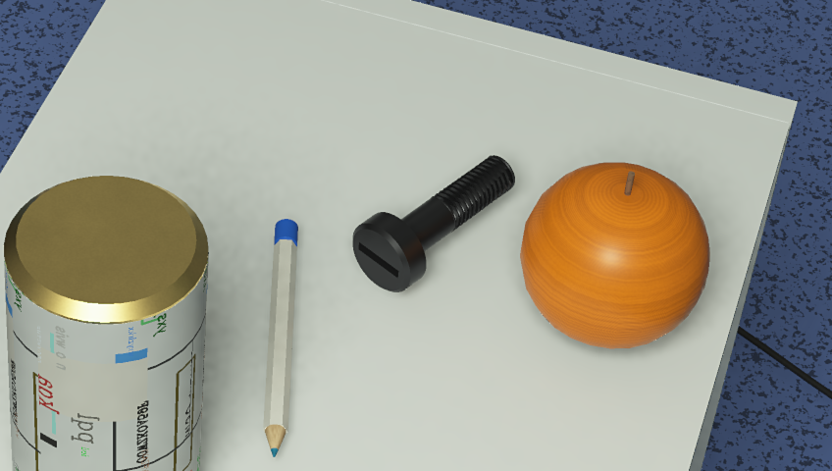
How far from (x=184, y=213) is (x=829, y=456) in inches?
24.48

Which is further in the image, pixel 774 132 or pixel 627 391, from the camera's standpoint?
pixel 774 132

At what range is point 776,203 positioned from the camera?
1508 mm

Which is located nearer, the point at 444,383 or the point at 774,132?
the point at 444,383

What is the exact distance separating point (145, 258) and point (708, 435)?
467 millimetres

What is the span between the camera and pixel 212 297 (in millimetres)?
984

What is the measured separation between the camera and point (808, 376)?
1409 millimetres

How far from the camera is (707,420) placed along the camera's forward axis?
1220mm

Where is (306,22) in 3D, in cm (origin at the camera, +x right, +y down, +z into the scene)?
(-4.7, -9.1, 110.0)

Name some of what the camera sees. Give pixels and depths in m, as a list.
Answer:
- pencil [281, 334]: 0.962 m
- can [106, 328]: 0.814 m

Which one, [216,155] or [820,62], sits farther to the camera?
[820,62]

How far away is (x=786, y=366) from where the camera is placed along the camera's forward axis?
1415 millimetres

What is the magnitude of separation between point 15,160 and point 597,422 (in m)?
0.257

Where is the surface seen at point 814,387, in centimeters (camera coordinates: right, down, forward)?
(21.8, 8.3, 140.6)

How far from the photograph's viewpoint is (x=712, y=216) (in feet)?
3.407

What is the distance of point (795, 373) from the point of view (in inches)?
55.61

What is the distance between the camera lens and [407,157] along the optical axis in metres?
1.047

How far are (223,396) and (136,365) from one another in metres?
0.122
